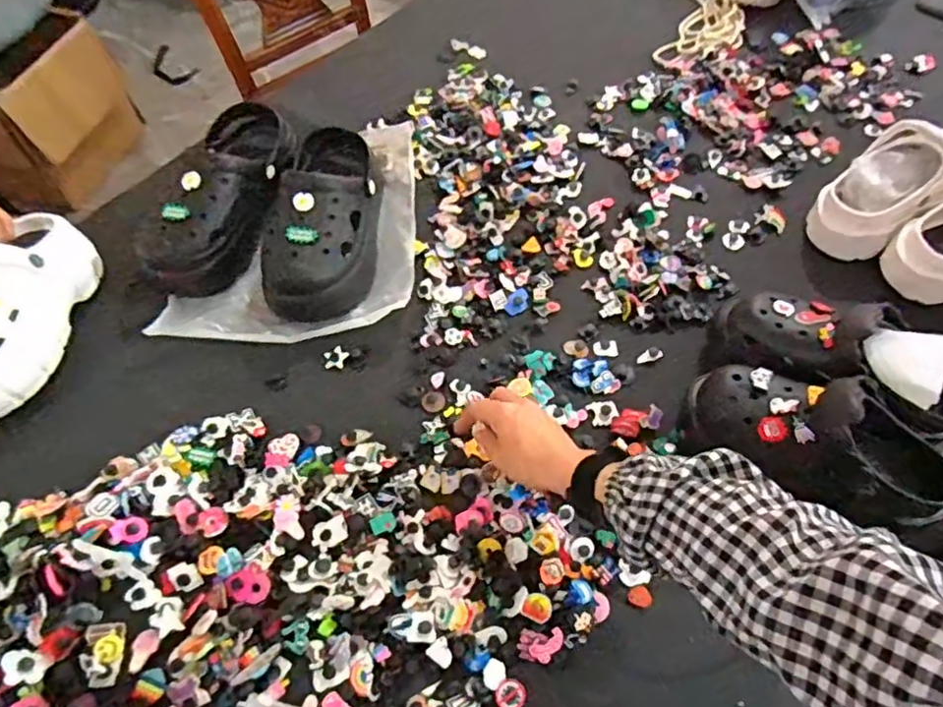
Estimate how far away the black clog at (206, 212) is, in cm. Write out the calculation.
Edge pixels: (276, 112), (164, 292)
Real size ≈ 25.3 cm
Size in the image = √((276 − 164)² + (292 − 112)²) = 212 px
Focal length ≈ 640 px
Distance = focal length × real size / size in the image = 640 × 25.3 / 212 = 76.4 cm
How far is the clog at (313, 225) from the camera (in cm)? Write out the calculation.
Edge pixels: (325, 128), (314, 324)
Real size ≈ 23.3 cm
Size in the image = √((325 − 314)² + (324 − 128)²) = 196 px
Distance = focal length × real size / size in the image = 640 × 23.3 / 196 = 76.1 cm
